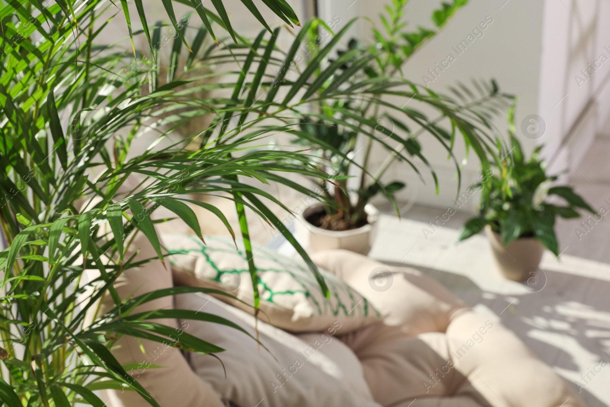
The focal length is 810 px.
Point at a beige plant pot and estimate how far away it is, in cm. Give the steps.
Position in the image: (339, 237)
Endpoints: (297, 231), (375, 234)
Apparent span = √((375 − 297)² + (234 − 231)²) = 78 px
Real span ≈ 20.0 cm
Distance from the camera = focal length × real span ÷ apparent span = 810 × 20.0 ÷ 78 = 207.7 cm
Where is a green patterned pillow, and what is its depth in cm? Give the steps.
Position in the image: (274, 284)
Endpoints: (164, 244), (375, 321)
Apparent span = √((375 − 164)² + (321 − 244)²) = 225 px
Real span ≈ 41.7 cm
Distance from the camera = focal length × real span ÷ apparent span = 810 × 41.7 ÷ 225 = 150.1 cm
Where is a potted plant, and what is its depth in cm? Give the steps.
Position in the image: (521, 209)
Endpoints: (514, 108), (518, 280)
Apparent span = √((518 − 514)² + (280 − 108)²) = 172 px
Real span ≈ 42.4 cm
Distance from the camera = focal length × real span ÷ apparent span = 810 × 42.4 ÷ 172 = 199.7 cm
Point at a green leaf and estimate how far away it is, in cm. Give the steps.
Position in the image: (289, 238)
Endpoints: (248, 192), (329, 297)
Apparent span = √((329 − 248)² + (297 − 192)²) = 133 px
Real span ≈ 17.6 cm
Distance from the camera = focal length × real span ÷ apparent span = 810 × 17.6 ÷ 133 = 107.2 cm
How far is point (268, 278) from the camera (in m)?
1.522
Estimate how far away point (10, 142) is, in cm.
114.4
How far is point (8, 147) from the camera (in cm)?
114.3
